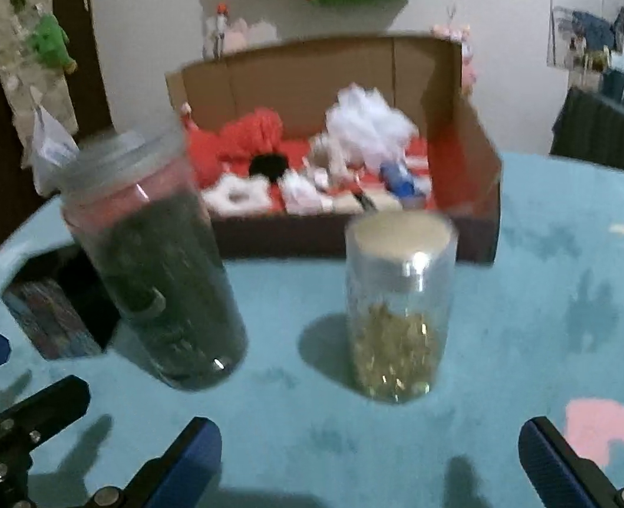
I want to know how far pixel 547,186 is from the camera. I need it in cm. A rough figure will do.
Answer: Somewhere near 32 centimetres.
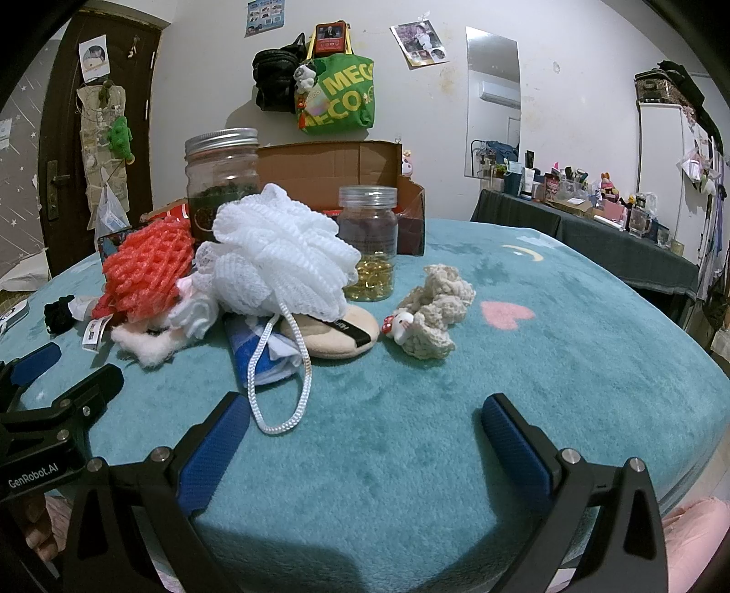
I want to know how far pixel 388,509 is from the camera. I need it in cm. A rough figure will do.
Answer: Somewhere near 7 centimetres.
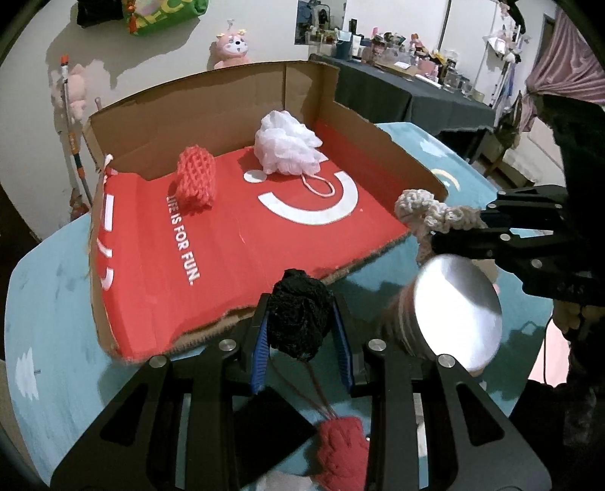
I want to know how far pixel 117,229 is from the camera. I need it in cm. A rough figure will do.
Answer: Somewhere near 20 centimetres.
